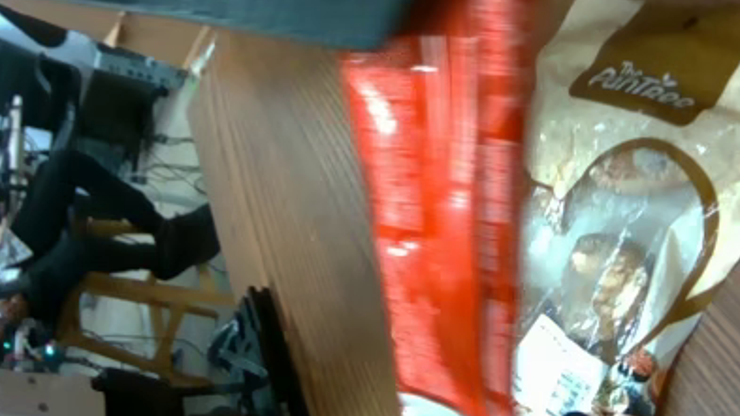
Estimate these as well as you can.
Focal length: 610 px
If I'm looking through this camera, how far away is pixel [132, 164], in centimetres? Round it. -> 360
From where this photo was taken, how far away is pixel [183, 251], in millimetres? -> 2160
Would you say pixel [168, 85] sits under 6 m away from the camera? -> yes
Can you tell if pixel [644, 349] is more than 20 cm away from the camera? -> yes
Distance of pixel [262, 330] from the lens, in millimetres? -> 526
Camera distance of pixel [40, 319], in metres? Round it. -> 1.75
